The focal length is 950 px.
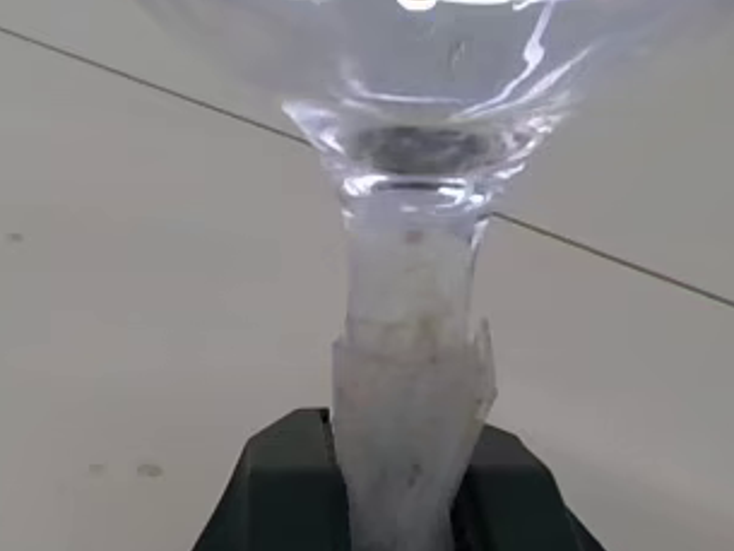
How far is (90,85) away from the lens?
1.050 ft

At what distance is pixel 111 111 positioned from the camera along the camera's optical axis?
0.304 metres

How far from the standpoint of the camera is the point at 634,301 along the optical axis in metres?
0.251

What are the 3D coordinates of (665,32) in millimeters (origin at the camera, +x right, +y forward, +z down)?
(30, 102, -25)

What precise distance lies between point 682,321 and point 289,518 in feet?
0.644

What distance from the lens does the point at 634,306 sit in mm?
248

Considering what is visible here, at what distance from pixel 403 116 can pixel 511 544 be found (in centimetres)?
4.0

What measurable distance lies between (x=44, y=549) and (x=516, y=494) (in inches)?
3.87

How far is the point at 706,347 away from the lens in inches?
9.33

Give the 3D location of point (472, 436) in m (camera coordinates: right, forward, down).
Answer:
(0.008, 0.077, 0.013)

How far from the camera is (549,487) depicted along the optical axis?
0.076 m

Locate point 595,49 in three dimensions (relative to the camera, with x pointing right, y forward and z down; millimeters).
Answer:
(23, 98, -22)

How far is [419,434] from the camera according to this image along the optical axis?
75 mm

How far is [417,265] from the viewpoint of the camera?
0.261ft

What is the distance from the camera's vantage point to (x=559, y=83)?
0.097m
